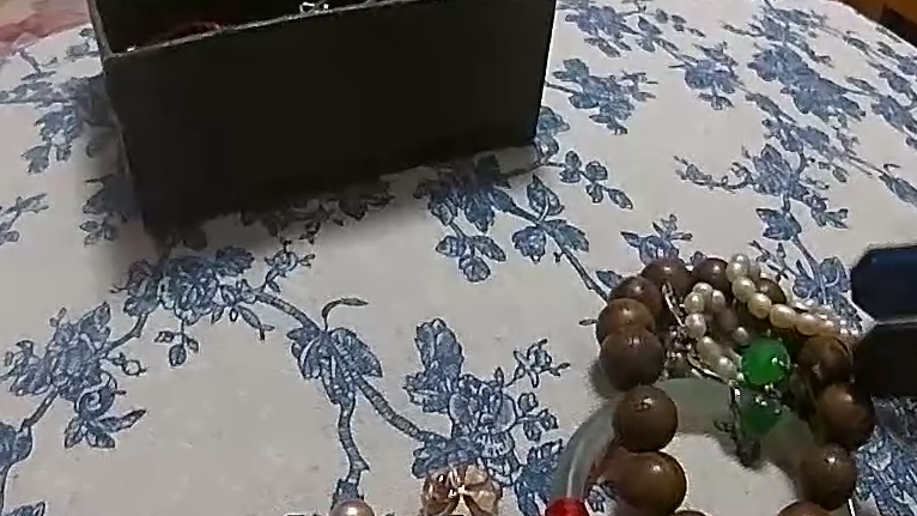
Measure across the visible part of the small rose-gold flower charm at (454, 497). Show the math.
Physical size ≈ 1.5 cm
Edge pixels: (421, 494), (499, 503)
Apparent size = √((499 - 421)² + (503 - 494)²) = 79 px
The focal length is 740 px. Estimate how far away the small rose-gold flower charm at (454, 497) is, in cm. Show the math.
Distance from the camera = focal length · physical size / apparent size = 740 · 1.5 / 79 = 14.1 cm
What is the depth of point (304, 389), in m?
0.165
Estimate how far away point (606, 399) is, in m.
0.163
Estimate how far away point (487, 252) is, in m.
0.195
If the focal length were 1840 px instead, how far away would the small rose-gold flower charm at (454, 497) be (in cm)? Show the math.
Distance from the camera = focal length · physical size / apparent size = 1840 · 1.5 / 79 = 34.9 cm
